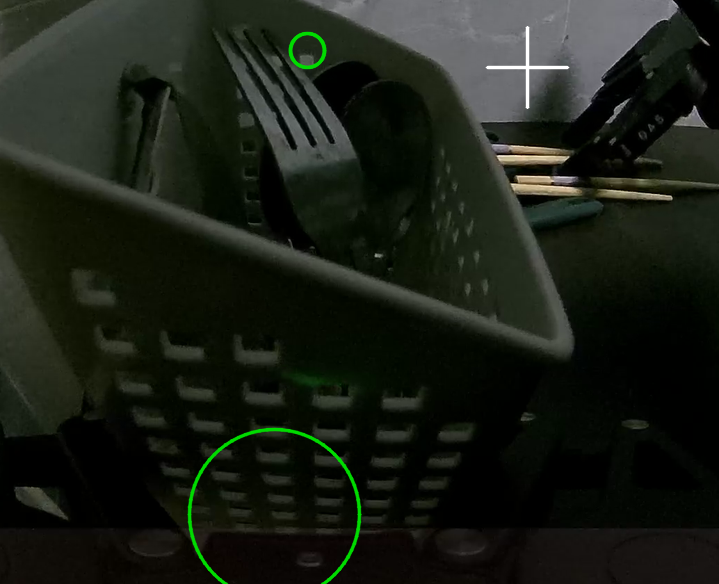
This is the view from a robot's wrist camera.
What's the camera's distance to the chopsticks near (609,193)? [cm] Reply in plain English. Roughly 36.0 centimetres from the viewpoint.
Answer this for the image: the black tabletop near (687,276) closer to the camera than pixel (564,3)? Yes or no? yes
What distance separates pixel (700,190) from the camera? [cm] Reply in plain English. Roughly 39.5 centimetres.
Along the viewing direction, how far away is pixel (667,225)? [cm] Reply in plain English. Pixel (667,225) sits about 35.0 centimetres away.
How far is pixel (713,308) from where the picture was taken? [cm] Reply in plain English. It's 28.7 centimetres away.
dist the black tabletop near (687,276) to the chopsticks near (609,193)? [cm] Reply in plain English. Looks like 9.0 centimetres.
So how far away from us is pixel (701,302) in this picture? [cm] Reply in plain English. It's roughly 29.1 centimetres from the lens.
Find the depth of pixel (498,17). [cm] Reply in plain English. I'd say 38.7 centimetres.
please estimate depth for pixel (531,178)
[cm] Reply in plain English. 35.8 centimetres from the camera.
